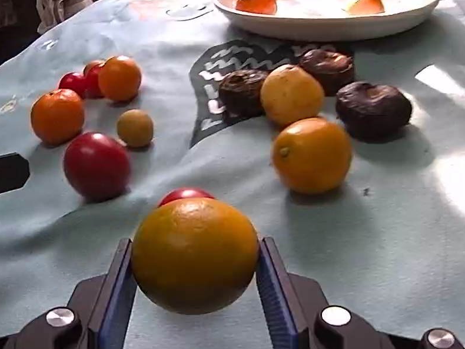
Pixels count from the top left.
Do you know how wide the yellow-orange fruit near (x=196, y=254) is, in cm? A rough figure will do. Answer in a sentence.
Edge to edge, the yellow-orange fruit near (x=196, y=254) spans 4 centimetres.

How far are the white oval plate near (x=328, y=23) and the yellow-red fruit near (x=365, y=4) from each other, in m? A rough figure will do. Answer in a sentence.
The distance separating the white oval plate near (x=328, y=23) and the yellow-red fruit near (x=365, y=4) is roughly 0.06 metres.

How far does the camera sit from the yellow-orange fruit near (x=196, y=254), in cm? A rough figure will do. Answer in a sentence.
In camera coordinates, the yellow-orange fruit near (x=196, y=254) has a depth of 10 centimetres.

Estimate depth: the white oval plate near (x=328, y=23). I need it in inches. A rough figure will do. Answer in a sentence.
Looking through the camera, the white oval plate near (x=328, y=23) is about 10 inches away.

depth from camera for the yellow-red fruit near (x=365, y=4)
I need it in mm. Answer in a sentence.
The yellow-red fruit near (x=365, y=4) sits 287 millimetres from the camera.

